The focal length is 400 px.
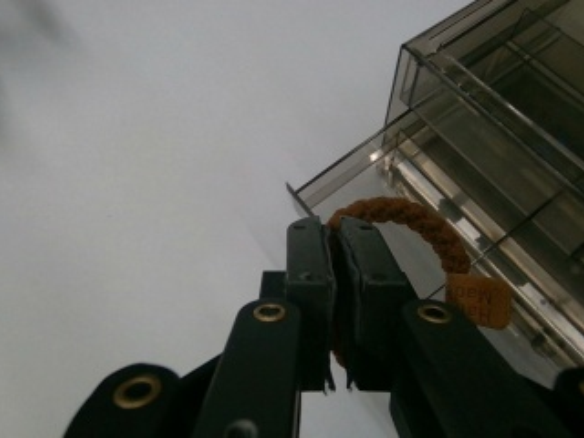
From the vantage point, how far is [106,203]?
10.53 inches

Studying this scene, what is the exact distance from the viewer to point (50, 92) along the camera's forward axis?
1.027ft

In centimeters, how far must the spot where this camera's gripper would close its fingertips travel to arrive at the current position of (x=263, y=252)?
13.2

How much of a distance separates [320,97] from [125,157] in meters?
0.145

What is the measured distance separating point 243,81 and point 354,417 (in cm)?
23.3

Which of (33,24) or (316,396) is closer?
(316,396)

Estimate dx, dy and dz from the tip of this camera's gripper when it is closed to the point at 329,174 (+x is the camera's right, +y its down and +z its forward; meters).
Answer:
(0.010, -0.028, 0.075)

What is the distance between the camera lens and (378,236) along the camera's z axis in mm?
91

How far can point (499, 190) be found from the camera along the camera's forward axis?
0.170m

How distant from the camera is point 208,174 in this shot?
0.874 feet

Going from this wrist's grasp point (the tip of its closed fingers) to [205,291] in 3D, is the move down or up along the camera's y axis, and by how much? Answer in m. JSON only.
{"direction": "down", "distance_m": 0.037}

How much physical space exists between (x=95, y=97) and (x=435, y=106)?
25.7 centimetres

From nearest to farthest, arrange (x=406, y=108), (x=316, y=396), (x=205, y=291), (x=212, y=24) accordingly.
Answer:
(x=406, y=108) < (x=316, y=396) < (x=205, y=291) < (x=212, y=24)

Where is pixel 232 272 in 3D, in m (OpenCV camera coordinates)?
(-0.036, 0.032, 0.239)

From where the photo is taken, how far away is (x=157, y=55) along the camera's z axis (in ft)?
1.030

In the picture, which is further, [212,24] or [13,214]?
[212,24]

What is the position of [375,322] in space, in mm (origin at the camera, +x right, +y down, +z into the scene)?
(15, 19, 74)

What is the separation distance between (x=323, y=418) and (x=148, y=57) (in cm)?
28.9

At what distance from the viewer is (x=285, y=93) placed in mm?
284

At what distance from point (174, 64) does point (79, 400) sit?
241 millimetres

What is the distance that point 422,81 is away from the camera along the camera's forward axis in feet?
0.537

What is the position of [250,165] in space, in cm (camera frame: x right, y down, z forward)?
(-2.7, -3.6, 26.5)

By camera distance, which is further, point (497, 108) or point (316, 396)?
point (316, 396)

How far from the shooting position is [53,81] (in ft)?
1.041

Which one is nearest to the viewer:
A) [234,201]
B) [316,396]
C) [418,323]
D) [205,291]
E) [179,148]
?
[418,323]

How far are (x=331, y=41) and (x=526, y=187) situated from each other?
0.198 meters

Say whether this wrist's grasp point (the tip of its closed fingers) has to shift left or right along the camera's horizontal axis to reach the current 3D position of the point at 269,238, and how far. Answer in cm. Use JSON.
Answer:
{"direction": "left", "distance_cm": 2.2}
